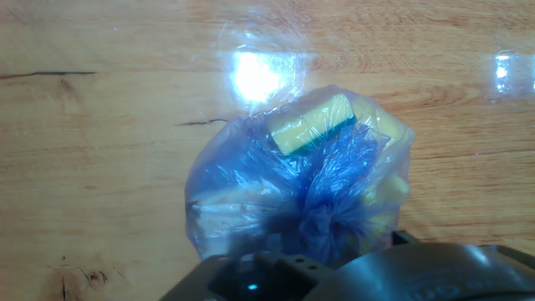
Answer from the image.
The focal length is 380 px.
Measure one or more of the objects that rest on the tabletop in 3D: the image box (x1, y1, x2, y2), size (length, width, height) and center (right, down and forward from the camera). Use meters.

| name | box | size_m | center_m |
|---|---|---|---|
| blue plastic bag | [186, 86, 414, 265] | [0.210, 0.148, 0.128] | [0.033, 0.019, 0.363] |

